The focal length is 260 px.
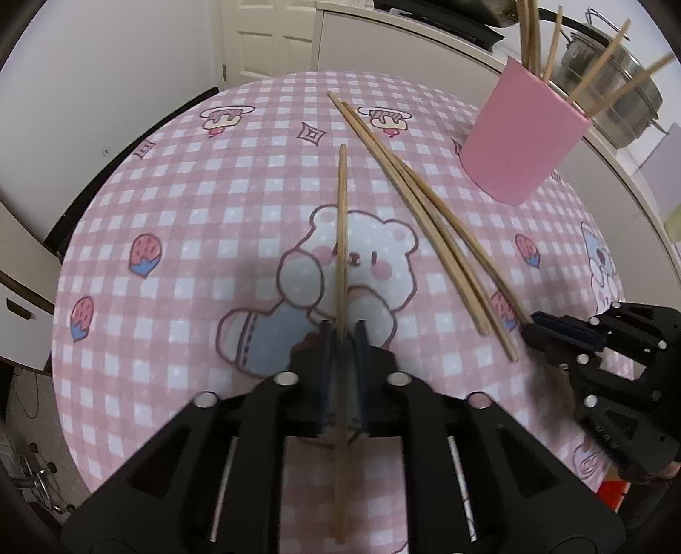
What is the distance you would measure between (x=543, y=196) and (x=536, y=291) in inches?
5.03

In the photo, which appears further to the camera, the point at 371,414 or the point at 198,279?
the point at 198,279

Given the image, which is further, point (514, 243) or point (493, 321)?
point (514, 243)

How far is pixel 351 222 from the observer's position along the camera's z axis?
0.16 m

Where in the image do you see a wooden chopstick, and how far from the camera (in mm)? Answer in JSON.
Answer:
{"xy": [341, 239], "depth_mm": 150}

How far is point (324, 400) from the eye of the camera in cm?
7.3

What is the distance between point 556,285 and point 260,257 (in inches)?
8.73

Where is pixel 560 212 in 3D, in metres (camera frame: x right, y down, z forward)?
(0.234, -0.054, 0.208)

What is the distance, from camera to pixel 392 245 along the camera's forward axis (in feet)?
0.51

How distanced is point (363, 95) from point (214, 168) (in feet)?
0.56

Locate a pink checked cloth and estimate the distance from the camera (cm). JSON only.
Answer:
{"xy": [192, 213], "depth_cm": 14.6}

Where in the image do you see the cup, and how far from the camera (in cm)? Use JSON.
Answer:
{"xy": [522, 141], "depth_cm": 14.2}

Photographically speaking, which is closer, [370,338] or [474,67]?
[370,338]

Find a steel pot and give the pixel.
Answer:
(627, 112)

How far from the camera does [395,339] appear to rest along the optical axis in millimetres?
130

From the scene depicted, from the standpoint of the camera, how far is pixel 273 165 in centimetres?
17.2

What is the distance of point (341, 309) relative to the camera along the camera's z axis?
132mm

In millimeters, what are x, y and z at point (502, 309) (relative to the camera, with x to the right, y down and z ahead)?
(103, 30, 146)

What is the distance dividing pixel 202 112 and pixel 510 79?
0.26 metres

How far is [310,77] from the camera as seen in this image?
246mm

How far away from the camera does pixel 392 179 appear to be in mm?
178
